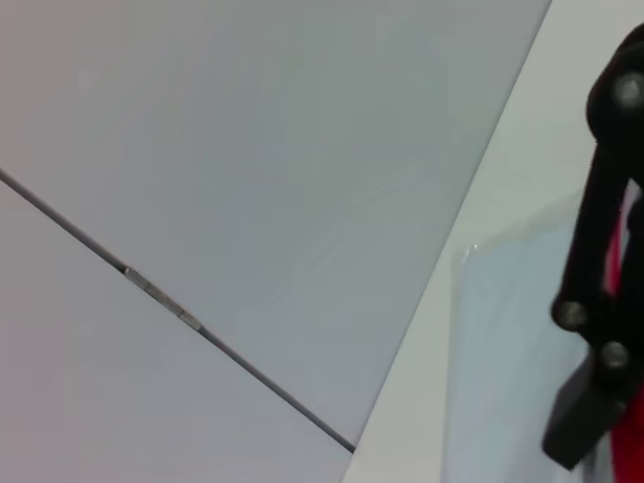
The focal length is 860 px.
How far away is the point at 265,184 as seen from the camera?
0.413 metres

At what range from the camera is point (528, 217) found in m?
0.466

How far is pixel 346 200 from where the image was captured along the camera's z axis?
1.469ft

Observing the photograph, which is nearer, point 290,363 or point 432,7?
point 290,363

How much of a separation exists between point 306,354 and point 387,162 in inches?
4.56

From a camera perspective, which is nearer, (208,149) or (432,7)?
(208,149)

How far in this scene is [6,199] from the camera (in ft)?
1.090

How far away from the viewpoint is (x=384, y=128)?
1.536 ft

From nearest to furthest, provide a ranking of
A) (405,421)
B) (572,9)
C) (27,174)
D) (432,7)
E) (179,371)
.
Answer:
(27,174), (179,371), (405,421), (432,7), (572,9)

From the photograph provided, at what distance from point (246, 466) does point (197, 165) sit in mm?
140

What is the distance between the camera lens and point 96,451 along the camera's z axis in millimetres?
355

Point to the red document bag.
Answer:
(520,410)

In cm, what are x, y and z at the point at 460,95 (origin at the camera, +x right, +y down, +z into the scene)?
(8.3, -8.8, 51.3)

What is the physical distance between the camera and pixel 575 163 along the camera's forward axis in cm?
46.9

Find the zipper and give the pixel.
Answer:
[636,480]

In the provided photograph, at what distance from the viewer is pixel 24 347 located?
1.104 feet

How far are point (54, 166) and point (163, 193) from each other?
49 mm

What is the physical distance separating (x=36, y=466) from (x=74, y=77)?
153 millimetres

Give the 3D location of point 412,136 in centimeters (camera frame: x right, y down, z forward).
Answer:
(5.1, -5.9, 48.3)
